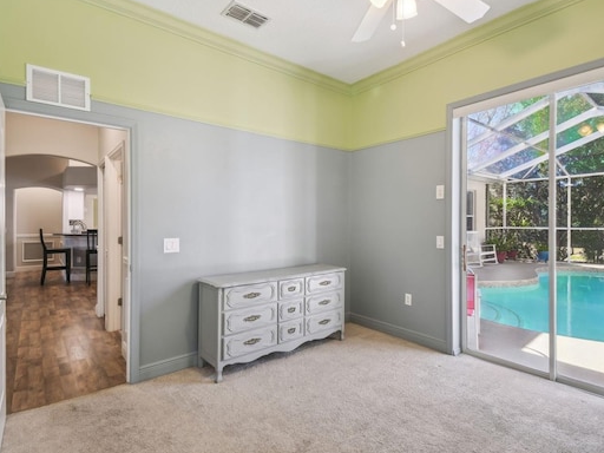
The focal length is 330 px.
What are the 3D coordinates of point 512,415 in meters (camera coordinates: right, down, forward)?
(1.46, 1.30, 2.23)

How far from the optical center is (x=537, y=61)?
104 inches

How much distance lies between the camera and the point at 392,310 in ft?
12.7

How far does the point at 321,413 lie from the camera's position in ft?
7.71

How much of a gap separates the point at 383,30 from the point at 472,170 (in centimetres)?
161

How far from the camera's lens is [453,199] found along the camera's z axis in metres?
3.25

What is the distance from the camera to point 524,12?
2643 millimetres

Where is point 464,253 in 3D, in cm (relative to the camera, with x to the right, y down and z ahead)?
(165, 27, 329)

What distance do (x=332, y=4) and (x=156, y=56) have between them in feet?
5.13

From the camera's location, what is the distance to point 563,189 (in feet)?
8.79

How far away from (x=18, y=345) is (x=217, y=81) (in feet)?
11.8

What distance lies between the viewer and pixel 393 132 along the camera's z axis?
3.83 meters

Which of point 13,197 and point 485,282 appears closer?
point 485,282

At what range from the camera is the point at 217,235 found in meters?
3.33

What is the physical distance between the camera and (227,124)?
3362 mm

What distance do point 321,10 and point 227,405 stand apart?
319cm

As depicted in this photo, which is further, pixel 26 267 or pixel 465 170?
pixel 26 267

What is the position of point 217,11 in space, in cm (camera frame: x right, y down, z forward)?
(-70, -182, 284)

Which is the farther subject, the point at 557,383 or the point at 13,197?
the point at 13,197

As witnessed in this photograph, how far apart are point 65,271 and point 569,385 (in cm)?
998

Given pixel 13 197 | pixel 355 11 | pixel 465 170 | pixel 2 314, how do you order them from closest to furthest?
pixel 2 314 < pixel 355 11 < pixel 465 170 < pixel 13 197

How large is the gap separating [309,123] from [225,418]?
3129 mm

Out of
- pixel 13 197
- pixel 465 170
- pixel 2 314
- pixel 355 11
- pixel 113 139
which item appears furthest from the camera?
pixel 13 197
